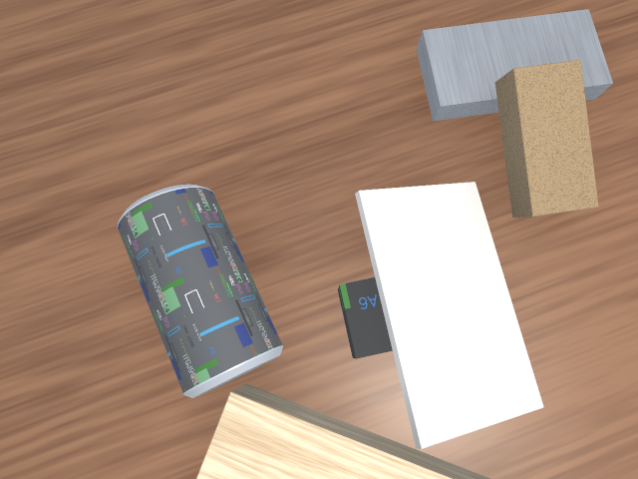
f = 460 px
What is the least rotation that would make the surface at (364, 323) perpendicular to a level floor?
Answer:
About 90 deg.
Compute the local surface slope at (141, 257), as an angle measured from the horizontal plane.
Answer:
About 40 deg.
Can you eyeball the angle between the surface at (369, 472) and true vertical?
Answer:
About 90 deg.
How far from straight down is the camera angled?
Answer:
About 13 deg.
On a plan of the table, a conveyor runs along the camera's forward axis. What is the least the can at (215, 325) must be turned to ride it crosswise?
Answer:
About 64 deg.
